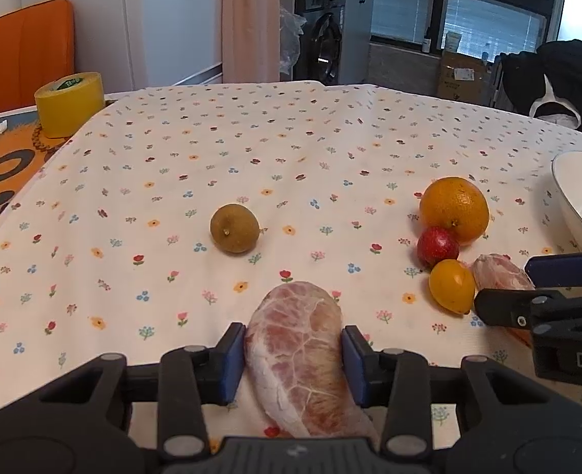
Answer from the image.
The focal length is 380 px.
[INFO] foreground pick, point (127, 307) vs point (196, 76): point (127, 307)
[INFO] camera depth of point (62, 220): 21.5cm
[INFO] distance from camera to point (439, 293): 17.9cm
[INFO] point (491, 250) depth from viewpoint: 22.2cm
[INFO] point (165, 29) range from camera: 80.2cm
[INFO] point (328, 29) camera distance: 166.0cm
